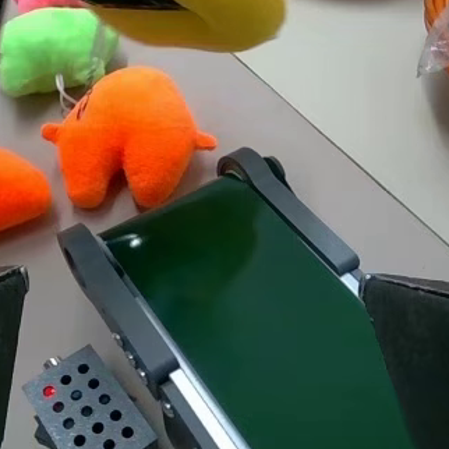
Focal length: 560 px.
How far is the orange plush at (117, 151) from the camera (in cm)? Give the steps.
Physical span: about 9.6 cm
Edges: (66, 188), (185, 103)
Span in the image = sqrt((185 - 66)^2 + (188 - 103)^2) = 146 px
Depth = focal length * physical span / span in the image = 560 * 9.6 / 146 = 36.8 cm
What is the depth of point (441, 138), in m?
0.39
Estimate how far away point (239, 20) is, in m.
0.22
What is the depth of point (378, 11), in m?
0.48
